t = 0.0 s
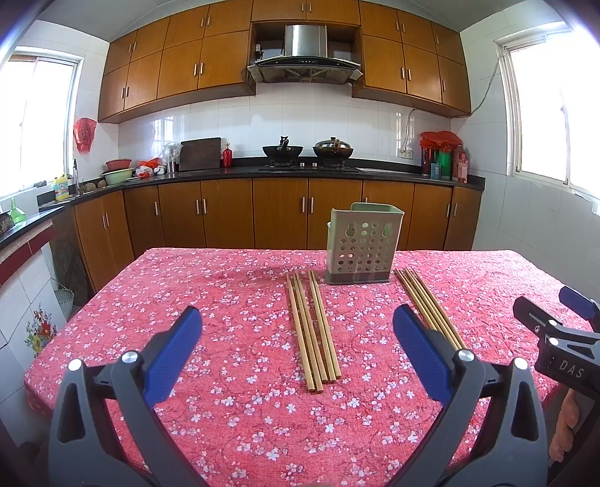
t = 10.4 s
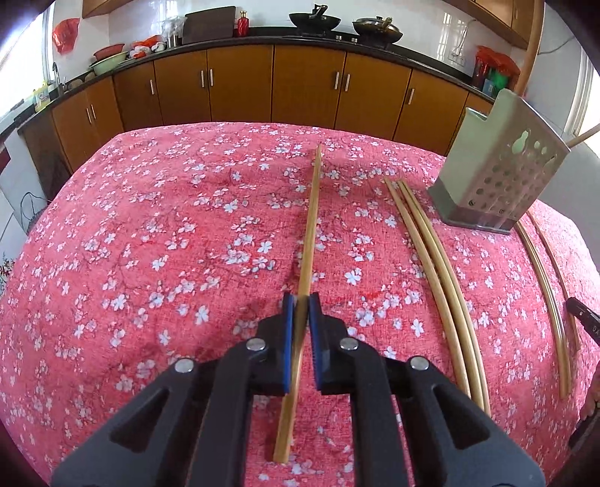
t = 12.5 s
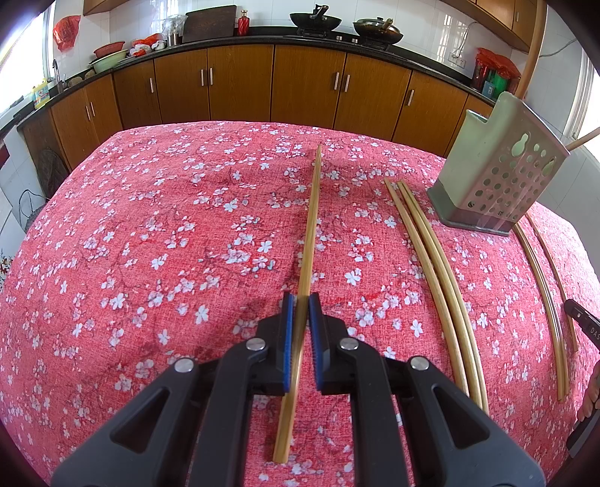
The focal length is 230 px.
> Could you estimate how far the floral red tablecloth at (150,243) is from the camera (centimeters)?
The camera is 13.8 centimetres from the floral red tablecloth at (150,243).
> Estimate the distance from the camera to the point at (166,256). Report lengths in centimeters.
Roughly 13.4 centimetres.
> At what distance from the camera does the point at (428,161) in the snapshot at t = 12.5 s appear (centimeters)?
I'd say 26.1 centimetres.
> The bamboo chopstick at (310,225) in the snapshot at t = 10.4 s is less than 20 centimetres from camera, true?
yes
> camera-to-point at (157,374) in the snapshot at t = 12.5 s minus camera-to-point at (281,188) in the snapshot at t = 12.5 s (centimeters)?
That's about -9.8 centimetres.
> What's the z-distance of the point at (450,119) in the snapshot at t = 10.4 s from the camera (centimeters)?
I'd estimate 102.9 centimetres.
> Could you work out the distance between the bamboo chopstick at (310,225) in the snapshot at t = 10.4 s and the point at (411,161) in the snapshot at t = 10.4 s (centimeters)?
About 18.2 centimetres.
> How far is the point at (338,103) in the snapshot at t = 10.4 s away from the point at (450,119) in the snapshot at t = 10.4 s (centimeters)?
Just about 71.2 centimetres.
